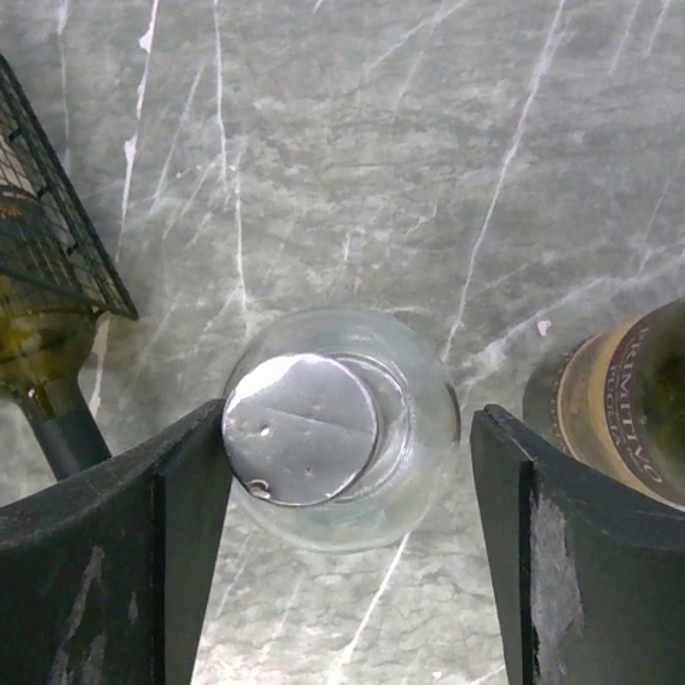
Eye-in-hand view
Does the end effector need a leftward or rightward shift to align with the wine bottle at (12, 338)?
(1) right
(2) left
2
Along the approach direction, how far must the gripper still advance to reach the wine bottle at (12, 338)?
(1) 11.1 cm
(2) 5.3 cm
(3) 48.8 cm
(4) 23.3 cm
1
